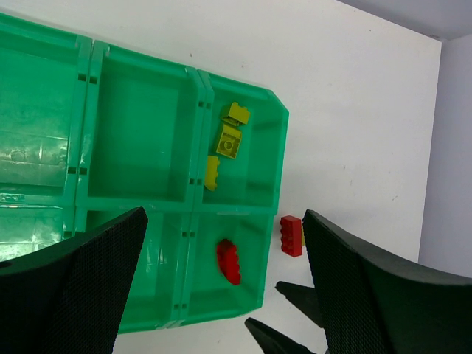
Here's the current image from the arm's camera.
[request] Calling sorted(objects, key=lambda o: o.y) on pixel coordinates with y pointing down, which is last, the yellow-green lego @ (x=234, y=114) or the red lego @ (x=290, y=224)?
[reply] the red lego
[request] When the gripper slides sideways to push the red lego @ (x=290, y=224), which side of the gripper trails, right or left, from the camera's view?
[reply] left
[request] If the image is read out row by row starting from the top, is the yellow-green lego @ (x=234, y=114) reached after the red lego @ (x=290, y=224)?
[reply] no
